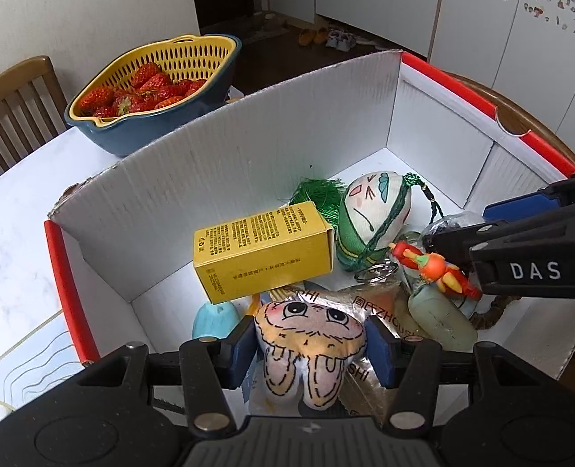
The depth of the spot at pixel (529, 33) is 98 centimeters.
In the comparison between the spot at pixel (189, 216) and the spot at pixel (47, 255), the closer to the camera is the spot at pixel (189, 216).
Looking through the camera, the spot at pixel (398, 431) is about 6 centimeters away.
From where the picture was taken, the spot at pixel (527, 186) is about 19 centimeters away.
